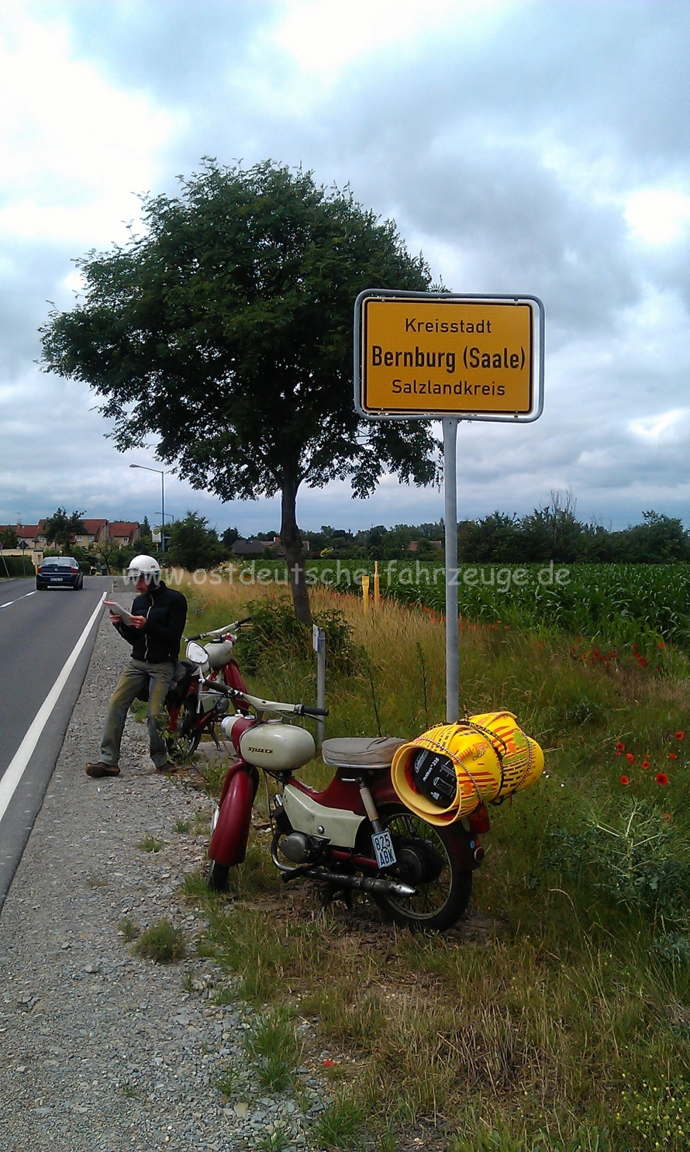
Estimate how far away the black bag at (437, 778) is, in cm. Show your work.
Endpoints: (434, 752), (434, 803)
Physical size ≈ 20.9 cm
Apparent size = 803 - 752 = 51 px
Focal length ≈ 890 px
Depth = focal length · physical size / apparent size = 890 · 20.9 / 51 = 364.7 cm
